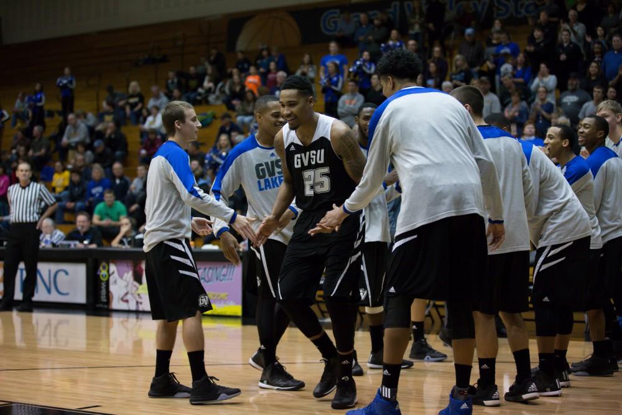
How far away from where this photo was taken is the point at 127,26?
83.1 feet

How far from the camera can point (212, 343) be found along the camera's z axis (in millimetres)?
8875

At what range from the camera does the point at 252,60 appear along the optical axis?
2289cm

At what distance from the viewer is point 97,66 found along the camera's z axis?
88.0 feet

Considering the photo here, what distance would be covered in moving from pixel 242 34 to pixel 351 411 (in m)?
20.2

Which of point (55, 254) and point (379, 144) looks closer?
point (379, 144)

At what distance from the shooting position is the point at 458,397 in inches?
172

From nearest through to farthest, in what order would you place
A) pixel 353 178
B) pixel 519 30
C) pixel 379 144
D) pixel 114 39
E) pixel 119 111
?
pixel 379 144, pixel 353 178, pixel 519 30, pixel 119 111, pixel 114 39

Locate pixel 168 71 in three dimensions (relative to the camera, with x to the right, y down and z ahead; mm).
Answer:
(-4524, -4336, 24609)

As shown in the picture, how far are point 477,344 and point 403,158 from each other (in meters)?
1.58

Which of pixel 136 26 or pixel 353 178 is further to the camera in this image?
pixel 136 26

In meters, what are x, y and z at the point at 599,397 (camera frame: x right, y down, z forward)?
(2.08, 1.37, 5.59)

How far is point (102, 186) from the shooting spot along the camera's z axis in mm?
17891

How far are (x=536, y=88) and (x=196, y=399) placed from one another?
1093cm

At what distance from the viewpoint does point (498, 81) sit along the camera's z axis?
15320 millimetres

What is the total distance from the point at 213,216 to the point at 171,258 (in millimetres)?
436

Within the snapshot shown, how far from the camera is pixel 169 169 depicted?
546 centimetres

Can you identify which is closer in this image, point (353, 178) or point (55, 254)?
point (353, 178)

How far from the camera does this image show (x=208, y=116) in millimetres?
20250

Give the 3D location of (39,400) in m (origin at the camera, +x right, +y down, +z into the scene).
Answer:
(-1.87, 1.33, 5.32)

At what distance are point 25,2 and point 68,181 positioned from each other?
34.6 ft

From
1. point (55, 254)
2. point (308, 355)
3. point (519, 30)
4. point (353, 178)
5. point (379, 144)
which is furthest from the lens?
point (519, 30)

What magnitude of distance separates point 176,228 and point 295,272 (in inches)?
37.1
